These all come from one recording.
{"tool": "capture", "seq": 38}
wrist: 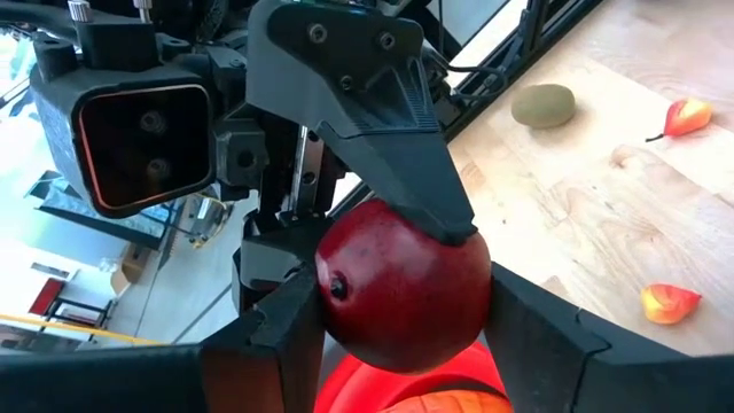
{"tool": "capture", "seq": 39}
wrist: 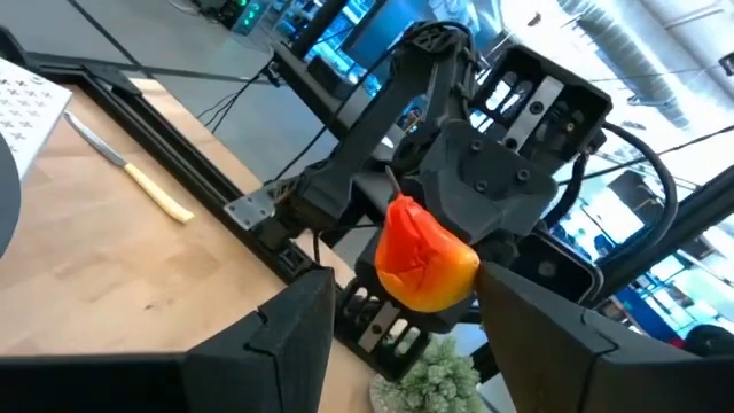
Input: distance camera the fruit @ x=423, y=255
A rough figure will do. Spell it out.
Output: Four inches
